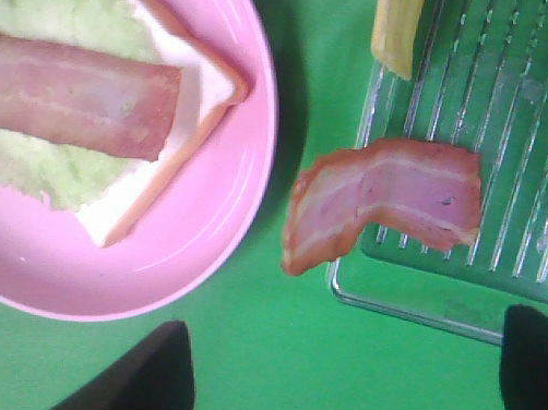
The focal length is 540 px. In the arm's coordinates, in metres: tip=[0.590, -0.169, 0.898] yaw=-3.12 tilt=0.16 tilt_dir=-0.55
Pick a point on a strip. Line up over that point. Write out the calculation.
Strip: at (60, 94)
Where the gripper would land: (365, 216)
Gap right in the image ~ -0.141 m
Gap up in the image ~ 0.045 m
Image right, in the arm's axes = (cos(yaw), sin(yaw)) = (cos(-3.12), sin(-3.12)) = (-1.000, -0.022)
Image up, in the arm's axes = (-sin(yaw), cos(yaw)) = (0.022, -1.000)
Move = gap right * image right + gap up * image up = -0.141 * (-1.000, -0.022) + 0.045 * (0.022, -1.000) = (0.142, -0.042) m
Goal = tip + move = (0.590, -0.169) + (0.142, -0.042) = (0.732, -0.211) m
Length of the move = sqrt(0.142**2 + (-0.042)**2) = 0.148 m
Lined up already (within 0.02 m)? 0.148 >= 0.02, so no
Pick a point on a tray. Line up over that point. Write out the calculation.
Tray: at (528, 51)
Where the gripper would land: (365, 216)
Gap right in the image ~ 0.068 m
Gap up in the image ~ 0.066 m
Image right, in the arm's axes = (cos(yaw), sin(yaw)) = (cos(-3.12), sin(-3.12)) = (-1.000, -0.022)
Image up, in the arm's axes = (-sin(yaw), cos(yaw)) = (0.022, -1.000)
Move = gap right * image right + gap up * image up = 0.068 * (-1.000, -0.022) + 0.066 * (0.022, -1.000) = (-0.067, -0.067) m
Goal = tip + move = (0.590, -0.169) + (-0.067, -0.067) = (0.523, -0.236) m
Length of the move = sqrt((-0.067)**2 + (-0.067)**2) = 0.095 m
Lined up already (within 0.02 m)? 0.095 >= 0.02, so no
